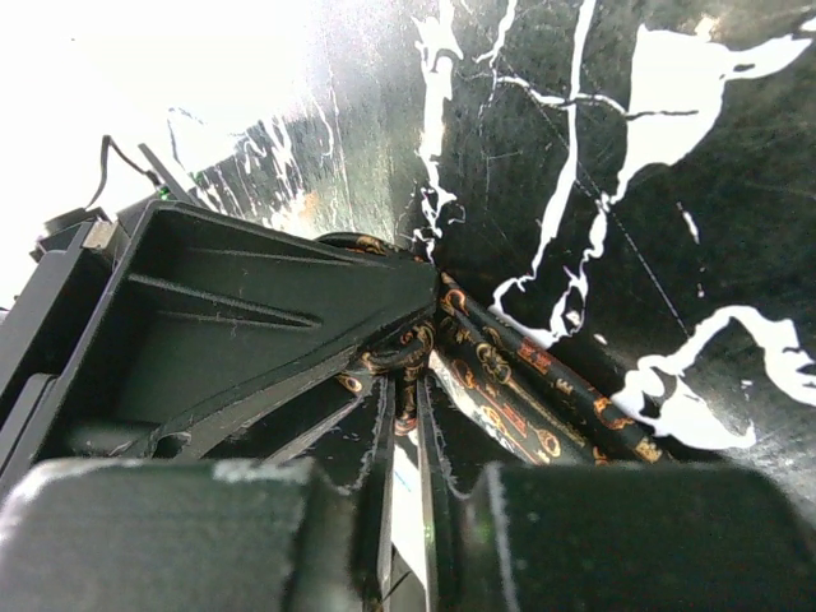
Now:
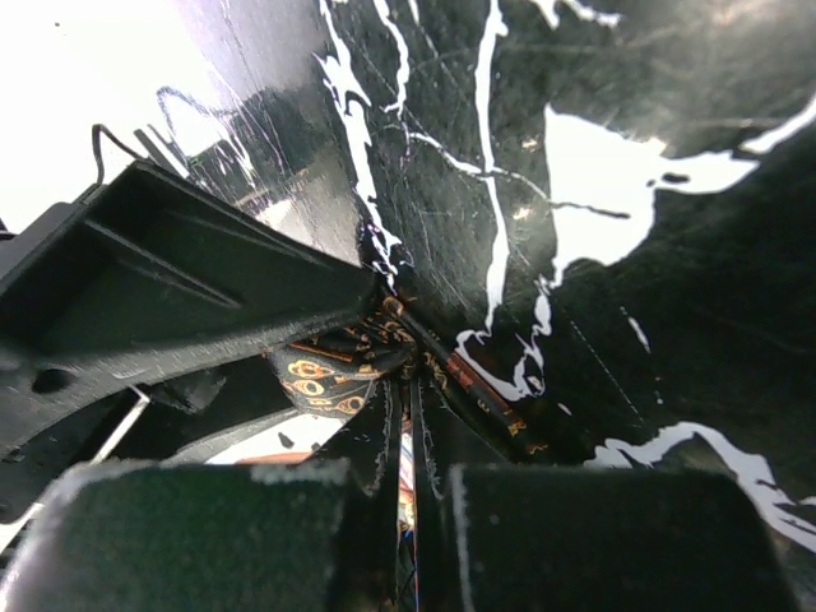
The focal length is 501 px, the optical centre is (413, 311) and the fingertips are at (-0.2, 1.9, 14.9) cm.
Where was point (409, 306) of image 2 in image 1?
[449, 271]
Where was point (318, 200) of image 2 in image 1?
[364, 175]
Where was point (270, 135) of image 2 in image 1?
[329, 113]
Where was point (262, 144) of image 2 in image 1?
[314, 126]
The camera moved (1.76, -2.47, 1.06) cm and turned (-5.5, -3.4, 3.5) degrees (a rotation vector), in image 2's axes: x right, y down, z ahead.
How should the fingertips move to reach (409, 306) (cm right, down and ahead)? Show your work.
Match in image 1: (449, 271)
Lens distortion: small
With the camera's turn undone = (449, 271) rotated by (5.5, 3.4, -3.5) degrees = (476, 219)
Shift in y = 219 - 306 = -87 px
Pixels from centre = 219 - 311 = -92 px
Depth = (focal length * move down - pixels from centre * move ahead) / shift = (501 * (-2.47) - (-92) * 1.06) / (-87) = (-1237.47 - (-97.52)) / (-87) = -1139.95 / (-87) = 13.1 cm
Right of the camera = (x - centre x) * depth / focal length = (409 - 413) * 13.1 / 501 = -0.1 cm
Down from the camera = (y - centre y) * depth / focal length = (306 - 311) * 13.1 / 501 = -0.1 cm
Offset = (right, down, depth) - fingertips = (-0.1, -0.1, 13.1) - (-0.2, 1.9, 14.9) = (0.1, -2.0, -1.8) cm
If I closed now, would that point be between the fingertips? no
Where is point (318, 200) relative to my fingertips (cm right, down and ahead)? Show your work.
Match in image 1: (364, 175)
Lens distortion: small
With the camera's turn undone = (364, 175) rotated by (5.5, 3.4, -3.5) degrees = (383, 125)
Shift in y = 125 - 200 = -75 px
Pixels from centre = 125 - 311 = -186 px
Depth = (focal length * move down - pixels from centre * move ahead) / shift = (501 * (-2.47) - (-186) * 1.06) / (-75) = (-1237.47 - (-197.16)) / (-75) = -1040.31 / (-75) = 13.9 cm
Right of the camera = (x - centre x) * depth / focal length = (318 - 413) * 13.9 / 501 = -2.6 cm
Down from the camera = (y - centre y) * depth / focal length = (200 - 311) * 13.9 / 501 = -3.1 cm
Offset = (right, down, depth) - fingertips = (-2.6, -3.1, 13.9) - (-0.2, 1.9, 14.9) = (-2.4, -5.0, -1.0) cm
If I closed now, would that point be between the fingertips? no
